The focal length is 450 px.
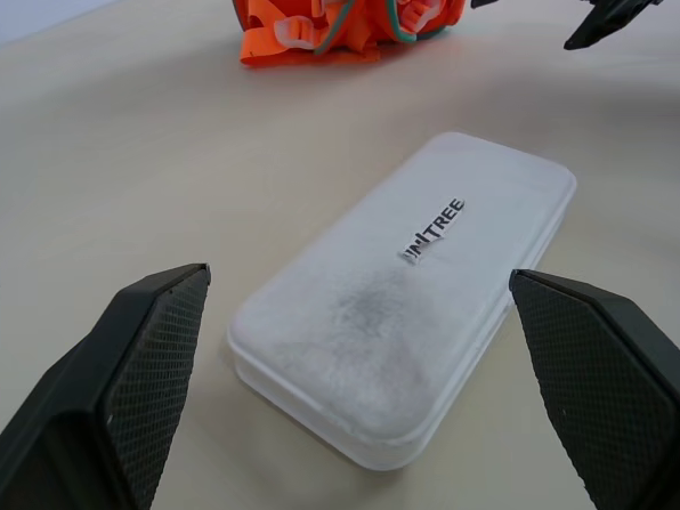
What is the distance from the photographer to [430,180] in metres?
0.207

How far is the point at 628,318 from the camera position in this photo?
71mm

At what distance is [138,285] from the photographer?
79mm

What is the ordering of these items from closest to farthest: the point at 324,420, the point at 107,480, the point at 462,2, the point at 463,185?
the point at 107,480 → the point at 324,420 → the point at 463,185 → the point at 462,2

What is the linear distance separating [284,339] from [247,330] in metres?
0.013

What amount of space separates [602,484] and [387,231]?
0.121 meters

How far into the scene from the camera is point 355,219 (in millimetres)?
187

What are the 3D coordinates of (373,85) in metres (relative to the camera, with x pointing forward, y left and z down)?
(0.343, -0.026, -0.130)

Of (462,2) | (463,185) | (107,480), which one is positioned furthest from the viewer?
(462,2)

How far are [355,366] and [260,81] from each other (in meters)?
0.289

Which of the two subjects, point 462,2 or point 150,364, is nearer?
point 150,364

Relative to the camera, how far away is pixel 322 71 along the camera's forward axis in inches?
14.42

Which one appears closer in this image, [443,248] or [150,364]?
[150,364]

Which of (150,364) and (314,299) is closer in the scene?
(150,364)

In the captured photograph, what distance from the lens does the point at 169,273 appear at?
9.3cm

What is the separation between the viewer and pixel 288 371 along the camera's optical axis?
0.134 meters

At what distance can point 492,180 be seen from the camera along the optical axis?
0.207 meters

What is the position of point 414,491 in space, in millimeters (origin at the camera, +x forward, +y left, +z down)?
(135, -22, 71)

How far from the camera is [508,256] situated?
0.561 ft

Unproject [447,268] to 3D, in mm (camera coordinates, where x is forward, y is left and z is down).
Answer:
(165, -39, 5)

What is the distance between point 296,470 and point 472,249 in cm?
10.0
